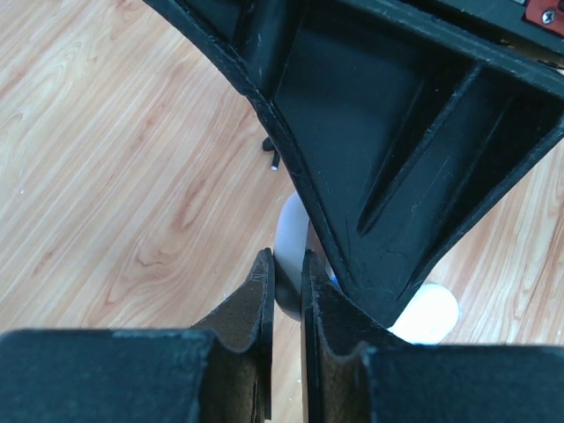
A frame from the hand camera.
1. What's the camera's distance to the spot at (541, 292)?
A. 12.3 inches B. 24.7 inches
A. 12.3 inches
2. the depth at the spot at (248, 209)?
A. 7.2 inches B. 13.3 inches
B. 13.3 inches
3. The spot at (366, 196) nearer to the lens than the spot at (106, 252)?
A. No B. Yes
B. Yes
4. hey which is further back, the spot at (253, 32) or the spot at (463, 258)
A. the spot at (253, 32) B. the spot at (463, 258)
B. the spot at (463, 258)
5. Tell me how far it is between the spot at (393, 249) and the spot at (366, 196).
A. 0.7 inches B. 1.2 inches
A. 0.7 inches
